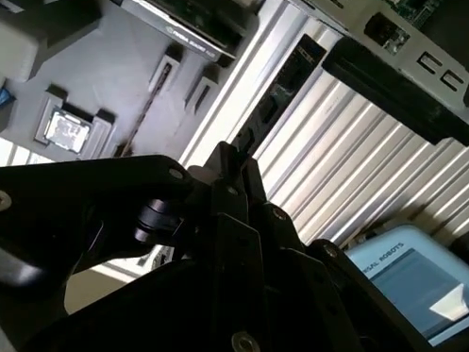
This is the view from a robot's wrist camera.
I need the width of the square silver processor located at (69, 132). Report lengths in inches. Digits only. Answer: 1.4
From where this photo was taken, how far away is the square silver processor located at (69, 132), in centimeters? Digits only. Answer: 34.5
